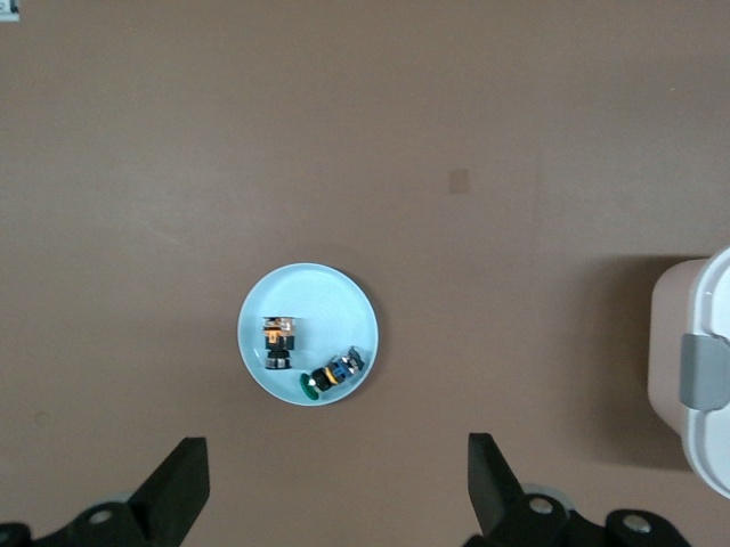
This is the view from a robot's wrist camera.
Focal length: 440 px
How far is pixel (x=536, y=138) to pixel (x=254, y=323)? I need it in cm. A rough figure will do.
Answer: approximately 42 centimeters
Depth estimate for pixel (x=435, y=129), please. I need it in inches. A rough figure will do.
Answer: approximately 21 inches
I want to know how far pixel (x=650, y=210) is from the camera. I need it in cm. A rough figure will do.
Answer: approximately 51 centimeters
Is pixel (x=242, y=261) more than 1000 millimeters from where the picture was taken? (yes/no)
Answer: no
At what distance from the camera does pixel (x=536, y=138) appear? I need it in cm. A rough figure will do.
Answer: approximately 53 centimeters
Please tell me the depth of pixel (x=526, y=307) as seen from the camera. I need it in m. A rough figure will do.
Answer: approximately 0.54 meters
